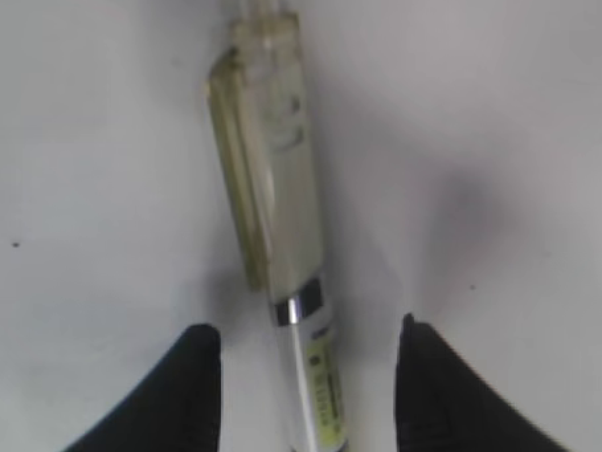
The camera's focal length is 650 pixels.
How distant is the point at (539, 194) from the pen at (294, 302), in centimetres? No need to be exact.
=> The real-world distance between the pen at (294, 302) and the point at (539, 194) is approximately 5 centimetres.
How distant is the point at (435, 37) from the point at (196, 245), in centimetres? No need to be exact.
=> The real-world distance between the point at (196, 245) and the point at (435, 37) is approximately 5 centimetres.
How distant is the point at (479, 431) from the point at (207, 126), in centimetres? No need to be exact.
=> The real-world distance between the point at (207, 126) and the point at (479, 431) is approximately 6 centimetres.
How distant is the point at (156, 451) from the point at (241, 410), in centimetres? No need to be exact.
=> The real-world distance between the point at (241, 410) and the point at (156, 451) is approximately 6 centimetres.
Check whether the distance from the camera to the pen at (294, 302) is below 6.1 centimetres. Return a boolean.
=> False
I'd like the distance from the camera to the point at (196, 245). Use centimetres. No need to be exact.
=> From the viewpoint of this photo, the point at (196, 245) is 12 centimetres away.
